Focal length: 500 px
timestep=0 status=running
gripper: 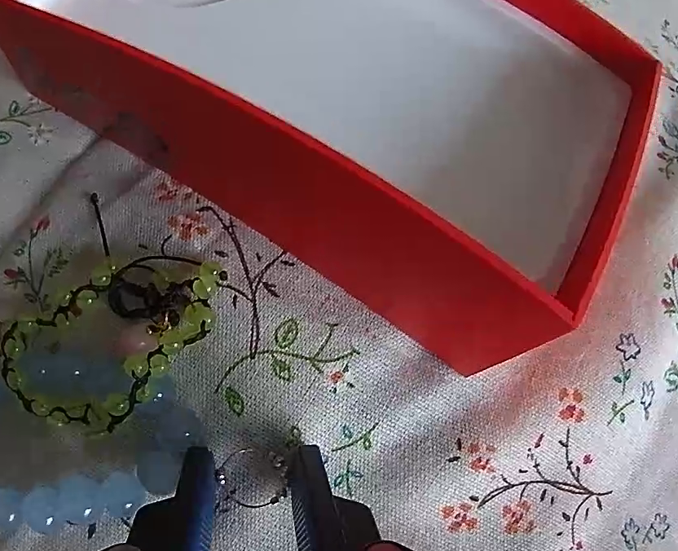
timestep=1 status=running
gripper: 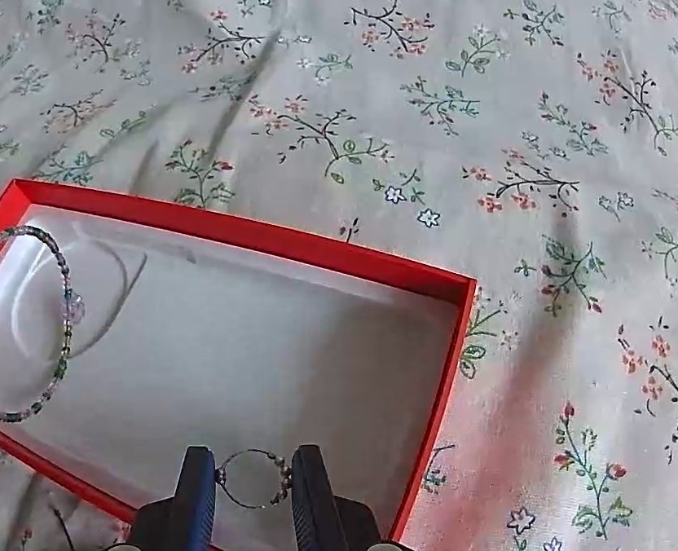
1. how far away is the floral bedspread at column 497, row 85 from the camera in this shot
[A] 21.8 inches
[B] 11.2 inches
B
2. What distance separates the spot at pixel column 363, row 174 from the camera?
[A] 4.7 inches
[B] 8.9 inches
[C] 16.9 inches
B
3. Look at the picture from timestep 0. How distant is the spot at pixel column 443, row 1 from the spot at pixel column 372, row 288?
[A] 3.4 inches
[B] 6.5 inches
A
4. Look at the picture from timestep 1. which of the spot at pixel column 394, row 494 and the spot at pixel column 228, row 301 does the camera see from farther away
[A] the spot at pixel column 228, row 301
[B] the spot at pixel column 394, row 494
A
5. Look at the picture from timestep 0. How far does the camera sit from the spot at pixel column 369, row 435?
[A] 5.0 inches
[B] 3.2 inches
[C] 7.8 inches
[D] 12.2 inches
A
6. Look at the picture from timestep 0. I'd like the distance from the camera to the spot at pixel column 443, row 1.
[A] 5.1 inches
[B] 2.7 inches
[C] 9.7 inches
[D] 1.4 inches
A
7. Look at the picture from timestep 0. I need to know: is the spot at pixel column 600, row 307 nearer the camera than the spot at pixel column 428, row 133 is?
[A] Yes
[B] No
B
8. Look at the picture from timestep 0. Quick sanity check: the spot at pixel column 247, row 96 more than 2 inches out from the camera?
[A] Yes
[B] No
A
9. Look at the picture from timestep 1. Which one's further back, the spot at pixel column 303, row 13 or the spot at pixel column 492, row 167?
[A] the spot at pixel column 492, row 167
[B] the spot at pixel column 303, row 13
B
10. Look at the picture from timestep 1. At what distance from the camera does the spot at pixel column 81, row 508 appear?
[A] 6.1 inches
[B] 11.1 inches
A
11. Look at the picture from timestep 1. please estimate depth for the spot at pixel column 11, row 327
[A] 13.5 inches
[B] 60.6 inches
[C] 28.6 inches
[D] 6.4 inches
D
